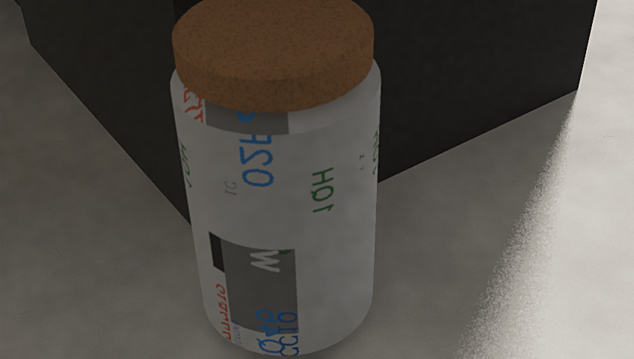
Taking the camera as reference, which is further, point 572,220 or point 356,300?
point 572,220

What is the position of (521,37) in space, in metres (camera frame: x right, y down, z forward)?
(0.108, -0.075, 0.408)

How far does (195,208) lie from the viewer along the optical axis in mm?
278

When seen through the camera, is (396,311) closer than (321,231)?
No

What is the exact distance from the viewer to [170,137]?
1.138 feet

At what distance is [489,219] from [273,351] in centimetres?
13.3

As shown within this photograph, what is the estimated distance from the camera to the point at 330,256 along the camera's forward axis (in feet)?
0.91

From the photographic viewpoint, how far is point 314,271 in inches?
10.92

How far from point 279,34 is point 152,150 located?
5.89 inches

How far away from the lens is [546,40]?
0.42 meters

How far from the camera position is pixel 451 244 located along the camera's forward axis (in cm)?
36.0

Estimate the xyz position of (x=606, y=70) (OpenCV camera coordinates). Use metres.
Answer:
(0.182, -0.068, 0.485)

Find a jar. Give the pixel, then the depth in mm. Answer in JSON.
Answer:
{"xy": [279, 166], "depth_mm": 246}

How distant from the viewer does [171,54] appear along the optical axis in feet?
1.00

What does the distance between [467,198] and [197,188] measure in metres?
0.17

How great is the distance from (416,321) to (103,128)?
22.2cm

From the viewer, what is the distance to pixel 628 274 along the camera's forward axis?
34.3 centimetres

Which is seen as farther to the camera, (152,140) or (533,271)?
(152,140)
